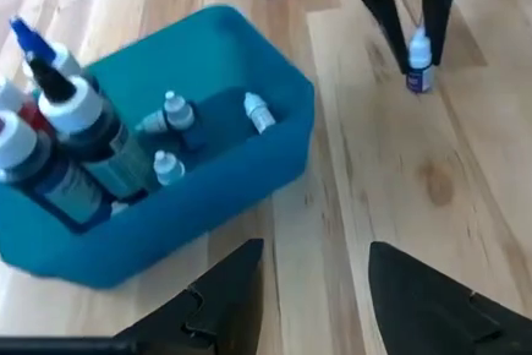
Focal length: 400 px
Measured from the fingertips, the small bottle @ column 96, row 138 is 6.6 inches away.
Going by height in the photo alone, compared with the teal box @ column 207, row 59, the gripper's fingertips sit lower.
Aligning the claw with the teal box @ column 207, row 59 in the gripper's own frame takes 3.0 inches to the left and 1.8 inches up.
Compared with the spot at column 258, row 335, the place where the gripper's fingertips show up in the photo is higher.
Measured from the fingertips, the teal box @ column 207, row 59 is 10.0 inches away.
